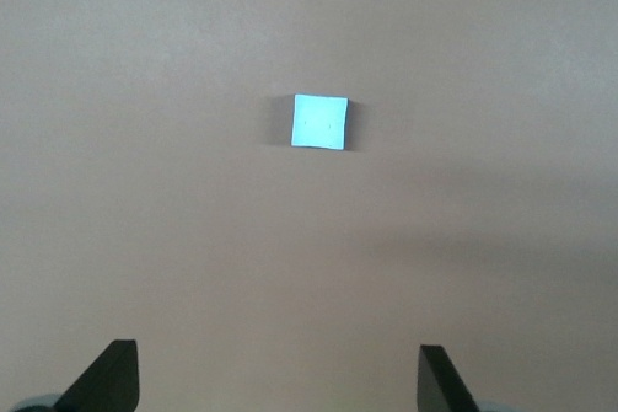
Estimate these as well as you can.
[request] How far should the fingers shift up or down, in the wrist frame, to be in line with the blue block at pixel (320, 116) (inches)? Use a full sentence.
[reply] According to the wrist camera, the blue block at pixel (320, 116) sits relative to the claw's center line at 4.6 inches up.
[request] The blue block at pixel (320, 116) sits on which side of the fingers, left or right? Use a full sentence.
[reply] To bring the tool in line with the blue block at pixel (320, 116), nudge it right.
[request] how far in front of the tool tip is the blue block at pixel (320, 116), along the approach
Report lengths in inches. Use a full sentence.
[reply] Measured along the approach axis, the fingertips are short of the blue block at pixel (320, 116) by 15.8 inches.
